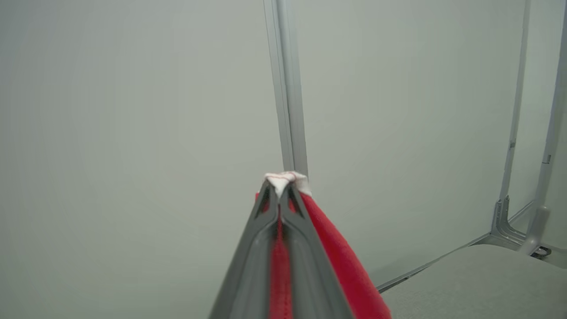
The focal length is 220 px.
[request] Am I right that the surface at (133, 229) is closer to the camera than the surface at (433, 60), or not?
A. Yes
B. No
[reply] A. Yes
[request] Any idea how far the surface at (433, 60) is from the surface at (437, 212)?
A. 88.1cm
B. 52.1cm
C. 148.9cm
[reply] B. 52.1cm
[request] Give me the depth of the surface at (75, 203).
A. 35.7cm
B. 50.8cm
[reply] A. 35.7cm
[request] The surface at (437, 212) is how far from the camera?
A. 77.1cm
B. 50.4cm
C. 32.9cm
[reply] A. 77.1cm
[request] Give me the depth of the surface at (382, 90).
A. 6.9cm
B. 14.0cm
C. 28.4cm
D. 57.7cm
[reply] D. 57.7cm
